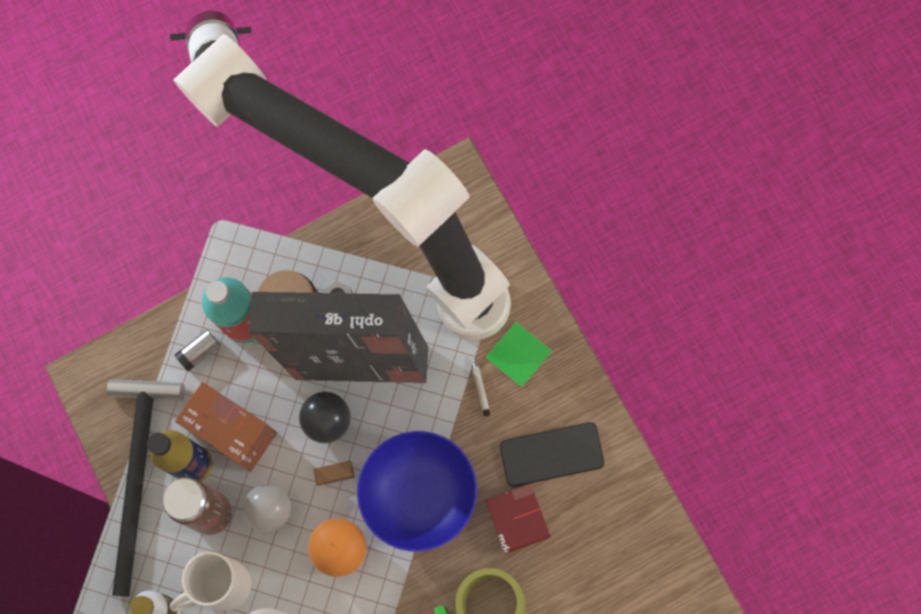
Q1. What distance is there between the battery at pixel [197, 350] and the box at pixel [226, 426]?
A1. about 0.14 metres

Q2. The ball at pixel [324, 417] is how far from the camera?
A2. about 2.21 metres

Q3. Answer this for the image: the box at pixel [226, 426] closer to the camera than the spot at [733, 463]? Yes or no?
A3. yes

Q4. What's the depth of the battery at pixel [197, 350] in this frame?
A4. about 2.30 metres

Q5. Determine the distance from the pen at pixel [481, 389] to the spot at [733, 463].
A5. about 0.96 metres

Q6. Compute the depth of the pen at pixel [481, 389] in camera coordinates.
A6. about 2.27 metres

Q7. What's the distance between the spot at [180, 513] and the ball at pixel [324, 417]?
A7. about 0.24 metres

